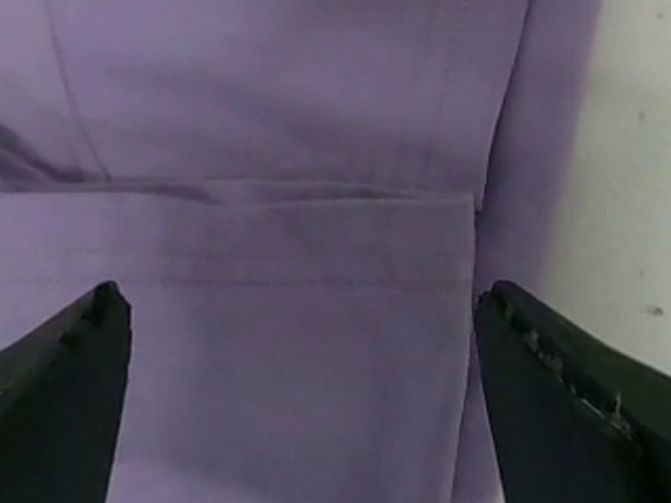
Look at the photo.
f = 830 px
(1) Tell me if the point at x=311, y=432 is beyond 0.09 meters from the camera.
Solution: Yes
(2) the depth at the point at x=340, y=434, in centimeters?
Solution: 19.7
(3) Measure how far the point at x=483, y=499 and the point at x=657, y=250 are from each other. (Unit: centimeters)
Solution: 6.8
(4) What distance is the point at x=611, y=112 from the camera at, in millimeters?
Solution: 170
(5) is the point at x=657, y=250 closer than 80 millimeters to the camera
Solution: No
